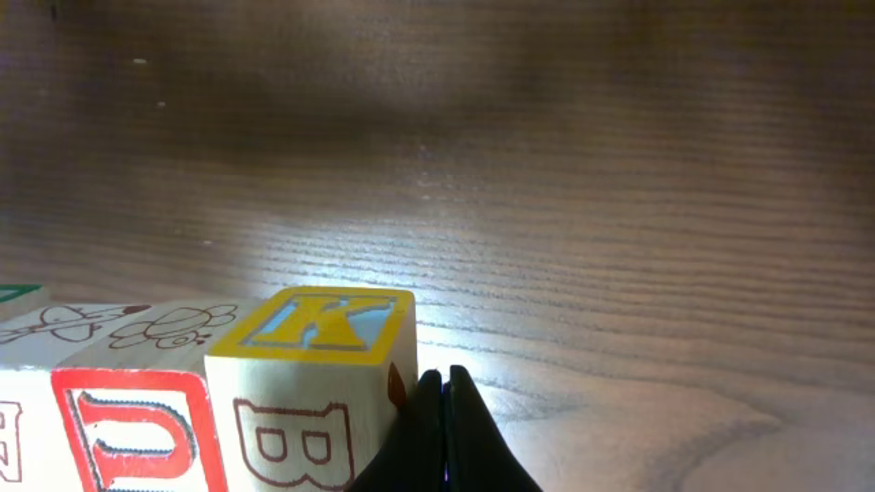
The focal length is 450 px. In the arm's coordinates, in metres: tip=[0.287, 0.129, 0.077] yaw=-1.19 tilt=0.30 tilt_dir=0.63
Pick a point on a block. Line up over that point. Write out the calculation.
Block: at (311, 366)
Going straight down, the gripper lands at: (451, 296)
Offset right in the image ~ -0.019 m
Offset up in the image ~ 0.017 m, after correcting for the viewing angle (in raw pixels, the point is below the landing spot)
Image right, in the arm's axes = (cos(yaw), sin(yaw)) = (cos(-1.19), sin(-1.19)) = (0.372, -0.928)
Image up, in the arm's axes = (-sin(yaw), cos(yaw)) = (0.928, 0.372)
Move = offset right * image right + offset up * image up = -0.019 * (0.372, -0.928) + 0.017 * (0.928, 0.372) = (0.009, 0.024) m
New position = tip + move = (0.287, 0.129) + (0.009, 0.024) = (0.296, 0.153) m
Length of the move = sqrt(0.009**2 + 0.024**2) = 0.026 m
Lined up before the move (within 0.02 m)? 0.026 >= 0.02, so no
